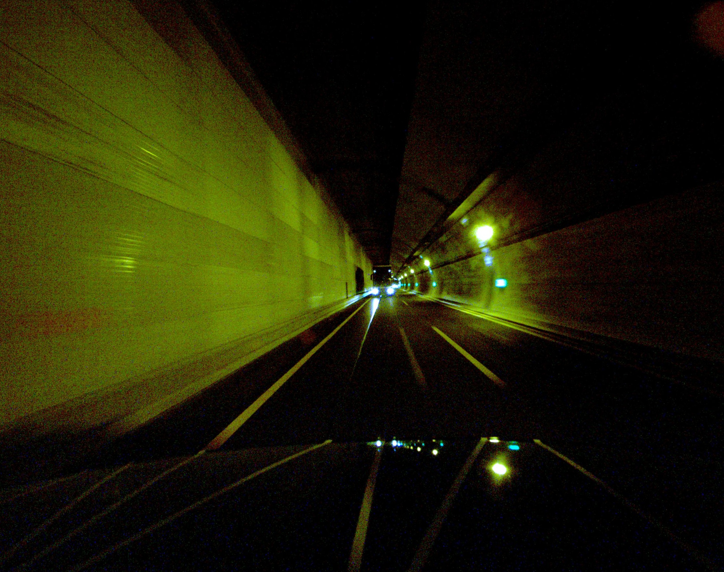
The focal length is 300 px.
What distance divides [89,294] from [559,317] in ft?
35.7

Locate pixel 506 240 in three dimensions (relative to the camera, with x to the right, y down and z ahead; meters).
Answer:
(6.27, -1.95, 12.48)

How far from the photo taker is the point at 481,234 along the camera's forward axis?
14750 mm

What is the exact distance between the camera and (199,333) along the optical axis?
6246mm

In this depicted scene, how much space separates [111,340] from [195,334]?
1.78 m

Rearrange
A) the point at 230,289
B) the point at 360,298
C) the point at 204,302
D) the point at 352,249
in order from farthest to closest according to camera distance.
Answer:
the point at 352,249, the point at 360,298, the point at 230,289, the point at 204,302

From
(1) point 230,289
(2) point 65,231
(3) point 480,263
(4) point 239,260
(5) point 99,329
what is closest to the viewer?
(2) point 65,231

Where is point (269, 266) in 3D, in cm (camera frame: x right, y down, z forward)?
(-298, -63, 1017)

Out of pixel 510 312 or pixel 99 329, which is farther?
pixel 510 312

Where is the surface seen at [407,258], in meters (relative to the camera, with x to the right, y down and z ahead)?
(7.62, -4.50, 48.48)

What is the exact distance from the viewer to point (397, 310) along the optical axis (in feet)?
59.2

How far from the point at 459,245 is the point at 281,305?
1290 centimetres

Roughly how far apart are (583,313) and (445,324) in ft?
15.5

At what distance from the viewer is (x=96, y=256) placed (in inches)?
167

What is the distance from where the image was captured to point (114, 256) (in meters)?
4.47

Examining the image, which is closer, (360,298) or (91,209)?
(91,209)

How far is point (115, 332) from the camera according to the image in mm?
4411

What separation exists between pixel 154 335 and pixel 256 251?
447 cm

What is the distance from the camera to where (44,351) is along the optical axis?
140 inches

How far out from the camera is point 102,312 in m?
4.25

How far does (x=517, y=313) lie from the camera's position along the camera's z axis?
1193cm

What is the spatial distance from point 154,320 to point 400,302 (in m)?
21.3

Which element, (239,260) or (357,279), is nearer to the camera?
(239,260)
